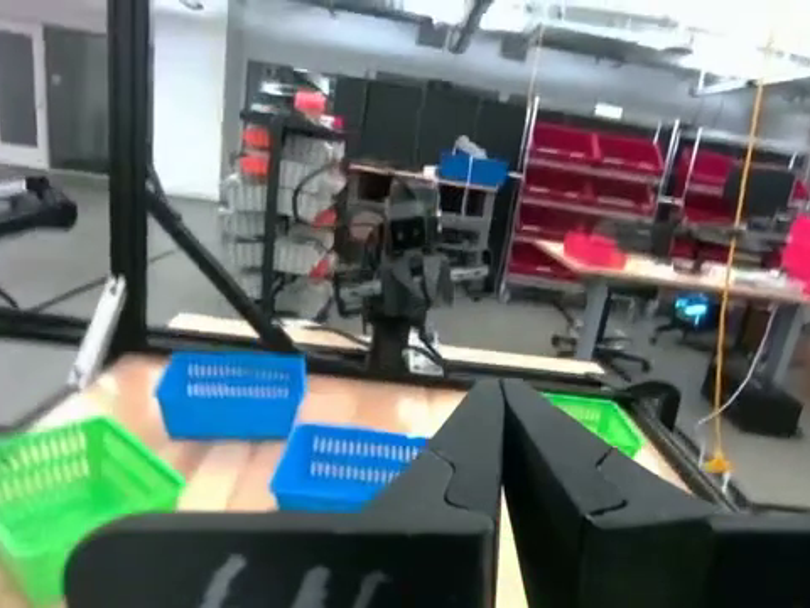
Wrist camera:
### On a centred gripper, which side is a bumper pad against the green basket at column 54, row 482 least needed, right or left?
right

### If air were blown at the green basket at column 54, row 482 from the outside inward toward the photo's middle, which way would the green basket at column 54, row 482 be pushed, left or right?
right

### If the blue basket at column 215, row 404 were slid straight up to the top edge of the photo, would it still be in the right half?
no

